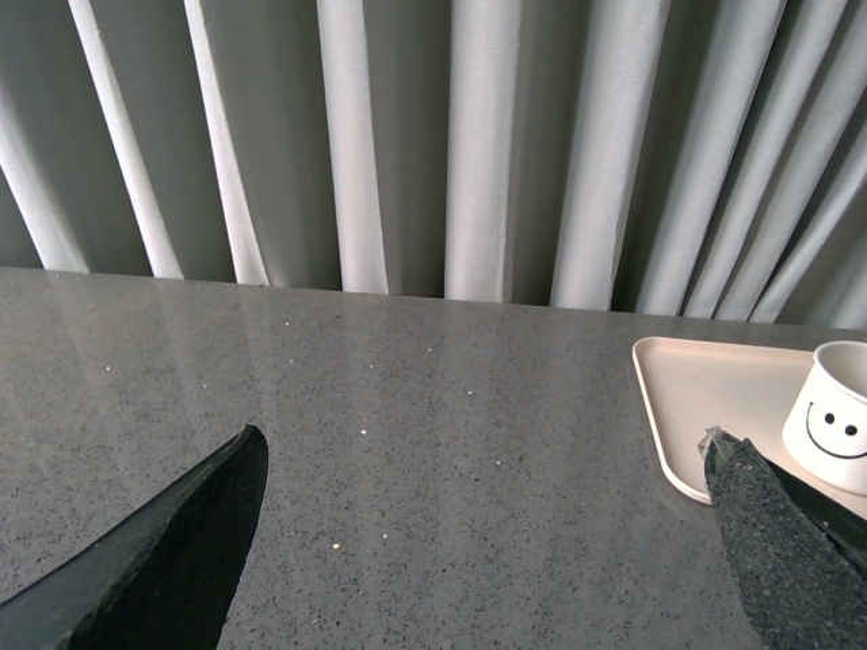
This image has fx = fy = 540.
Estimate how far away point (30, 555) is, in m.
0.35
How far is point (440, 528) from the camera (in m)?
0.38
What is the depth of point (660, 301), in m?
0.65
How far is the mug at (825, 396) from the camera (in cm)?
42.1
